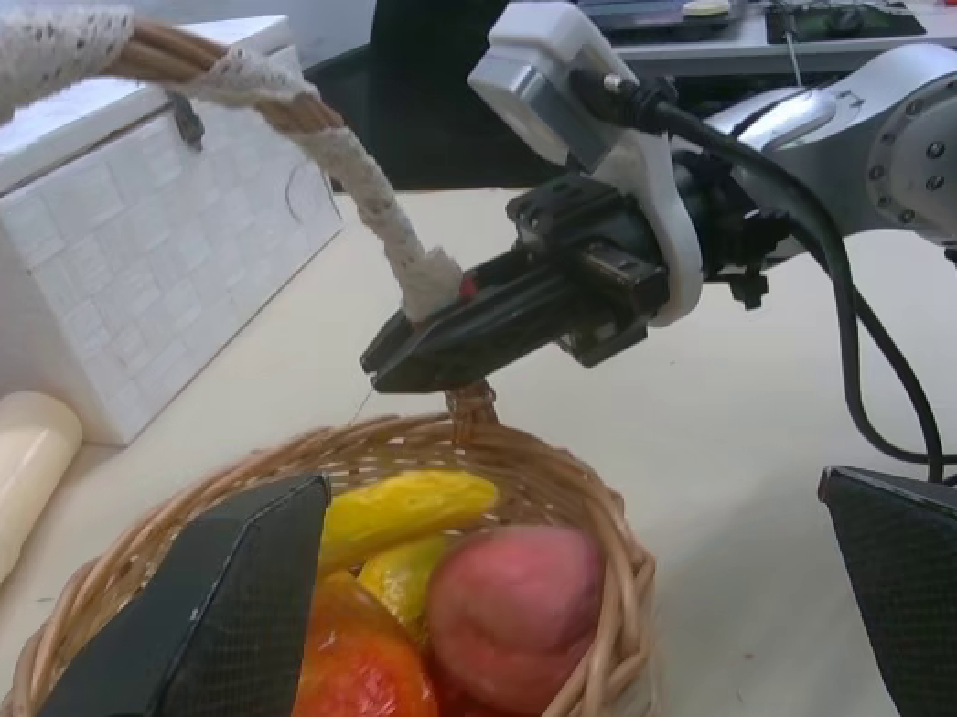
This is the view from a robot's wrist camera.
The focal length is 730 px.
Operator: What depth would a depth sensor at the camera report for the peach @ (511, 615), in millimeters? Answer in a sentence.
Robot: Measured from the camera, the peach @ (511, 615) is 218 mm away.
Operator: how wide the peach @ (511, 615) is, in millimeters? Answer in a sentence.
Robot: Side to side, the width of the peach @ (511, 615) is about 56 mm.
